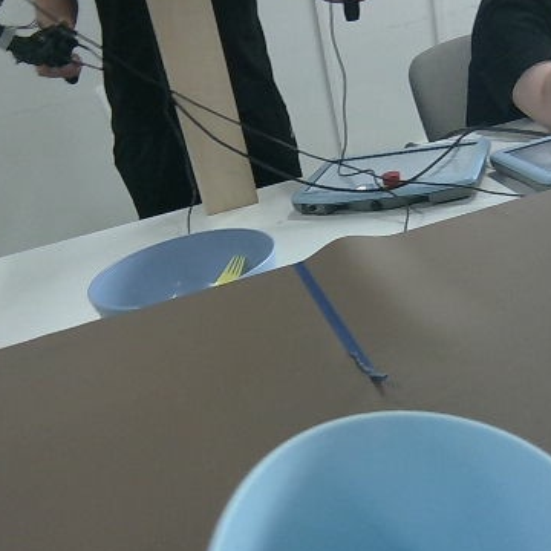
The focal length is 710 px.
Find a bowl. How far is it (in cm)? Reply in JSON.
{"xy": [176, 267], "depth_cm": 80.9}
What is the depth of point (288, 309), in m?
0.576
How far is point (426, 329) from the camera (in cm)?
50.5
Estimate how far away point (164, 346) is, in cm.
56.0
